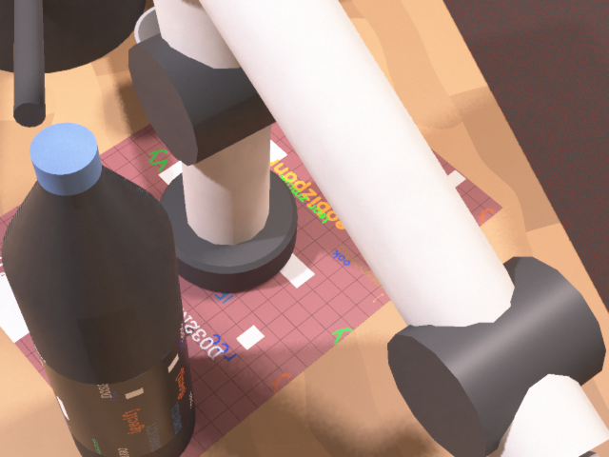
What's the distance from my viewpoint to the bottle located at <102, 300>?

0.471 m

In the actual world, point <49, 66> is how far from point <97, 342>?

0.440 m

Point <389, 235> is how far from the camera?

0.519 m

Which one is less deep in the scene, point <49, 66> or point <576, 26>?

point <49, 66>

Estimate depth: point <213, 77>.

0.581 m

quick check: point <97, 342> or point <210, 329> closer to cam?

point <97, 342>

